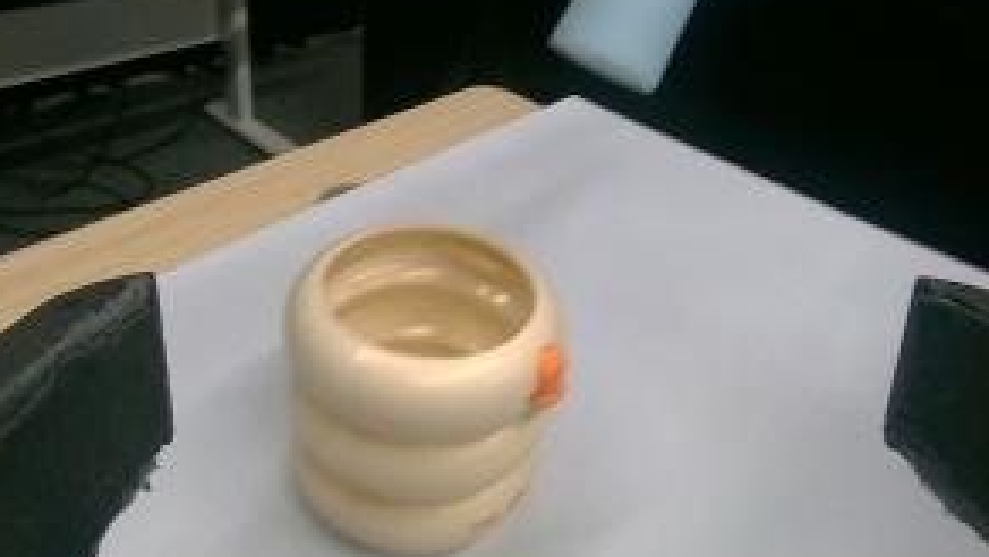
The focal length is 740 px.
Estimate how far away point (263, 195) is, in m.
0.524
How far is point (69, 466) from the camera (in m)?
0.064
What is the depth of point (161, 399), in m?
0.080
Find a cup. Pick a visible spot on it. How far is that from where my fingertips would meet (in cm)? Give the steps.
Where the fingertips would meet: at (525, 300), depth ≈ 11.4 cm
Cup: at (423, 388), depth ≈ 23.5 cm
Forward = object depth − fingertip depth = 23.5 − 11.4 = 12.1 cm
Right of the fingertips ≈ -2.2 cm
Down from the fingertips ≈ 3.6 cm
Total distance = √(forward² + right² + down²) = √(12.1² + (-2.2)² + 3.6²) = 12.8 cm
